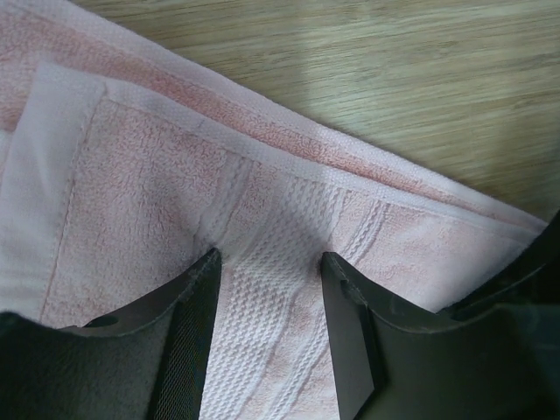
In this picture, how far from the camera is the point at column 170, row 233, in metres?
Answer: From the viewpoint of this photo, the point at column 170, row 233 is 0.138 metres away.
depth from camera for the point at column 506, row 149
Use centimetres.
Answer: The point at column 506, row 149 appears at a camera distance of 16.5 centimetres.
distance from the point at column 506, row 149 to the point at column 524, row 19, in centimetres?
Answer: The distance from the point at column 506, row 149 to the point at column 524, row 19 is 5.6 centimetres.
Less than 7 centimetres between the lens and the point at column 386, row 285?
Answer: Nope.
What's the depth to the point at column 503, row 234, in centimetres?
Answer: The depth of the point at column 503, row 234 is 17.8 centimetres.
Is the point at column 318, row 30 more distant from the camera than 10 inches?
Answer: Nope.
